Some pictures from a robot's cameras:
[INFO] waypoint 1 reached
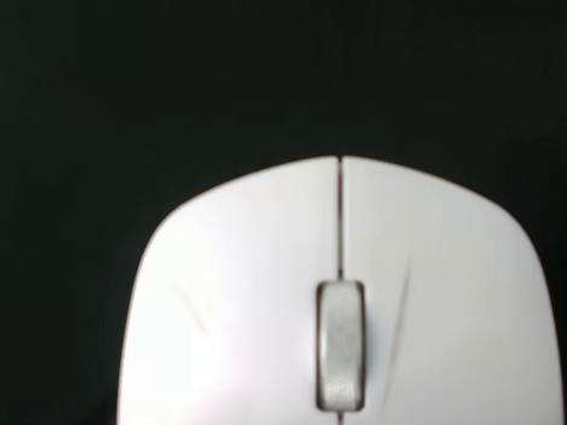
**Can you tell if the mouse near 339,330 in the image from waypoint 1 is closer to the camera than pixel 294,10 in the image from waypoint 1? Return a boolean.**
True

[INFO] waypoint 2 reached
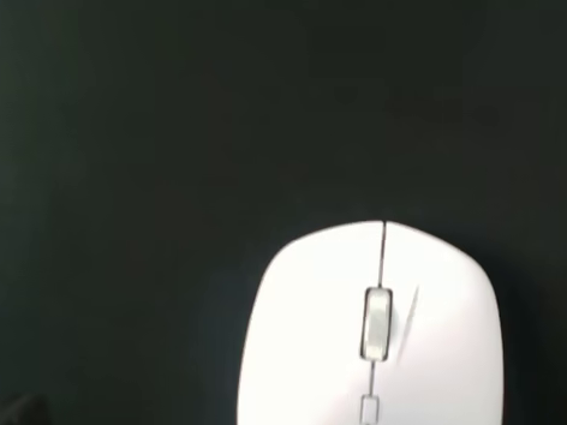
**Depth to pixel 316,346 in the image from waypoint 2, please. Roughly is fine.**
162 mm.

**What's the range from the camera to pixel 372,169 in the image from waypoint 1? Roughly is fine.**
98 mm.

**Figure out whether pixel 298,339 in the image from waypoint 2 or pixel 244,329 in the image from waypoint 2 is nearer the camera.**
Pixel 298,339 in the image from waypoint 2.

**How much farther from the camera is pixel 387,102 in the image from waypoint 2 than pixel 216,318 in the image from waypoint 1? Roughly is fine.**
93 mm.

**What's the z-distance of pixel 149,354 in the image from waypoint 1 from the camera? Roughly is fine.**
95 mm.

